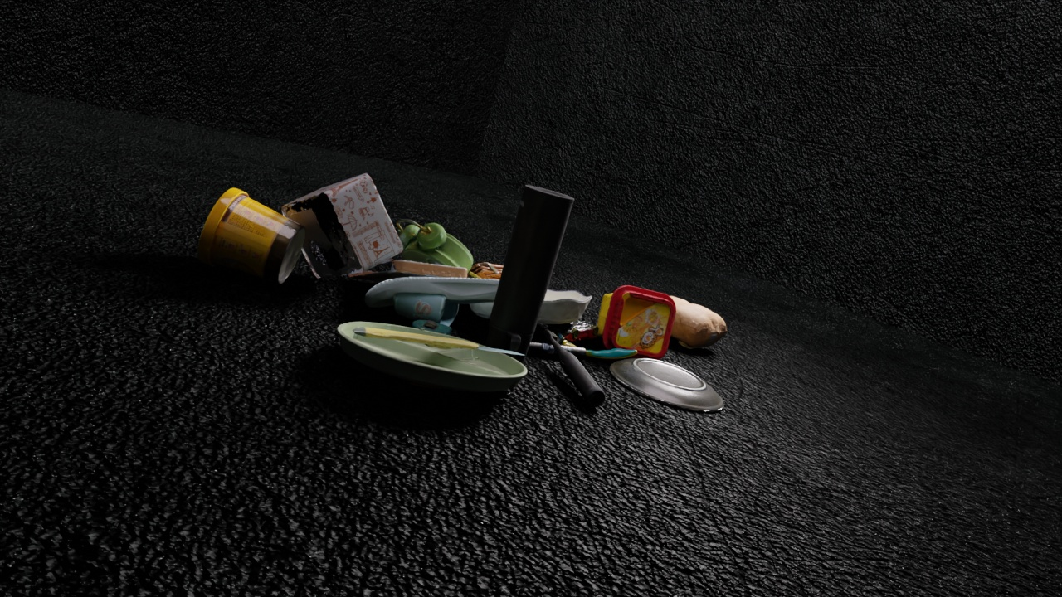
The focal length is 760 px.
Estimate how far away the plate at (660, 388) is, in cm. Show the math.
Opposite edges: (610, 364), (724, 402)
Physical span ≈ 18.0 cm
Span in the image = √((724 − 610)² + (402 − 364)²) = 120 px
Depth = focal length × physical span / span in the image = 760 × 18.0 / 120 = 114.0 cm
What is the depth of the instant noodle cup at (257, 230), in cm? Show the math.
Opposite edges: (206, 217), (297, 263)
Physical span ≈ 14.7 cm
Span in the image = √((297 − 206)² + (263 − 217)²) = 102 px
Depth = focal length × physical span / span in the image = 760 × 14.7 / 102 = 109.5 cm
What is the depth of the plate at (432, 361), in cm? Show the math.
Opposite edges: (336, 331), (517, 383)
Physical span ≈ 22.5 cm
Span in the image = √((517 − 336)² + (383 − 331)²) = 188 px
Depth = focal length × physical span / span in the image = 760 × 22.5 / 188 = 91.0 cm
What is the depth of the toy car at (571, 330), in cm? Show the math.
Opposite edges: (554, 333), (596, 326)
Physical span ≈ 7.1 cm
Span in the image = √((596 − 554)² + (333 − 326)²) = 43 px
Depth = focal length × physical span / span in the image = 760 × 7.1 / 43 = 125.5 cm
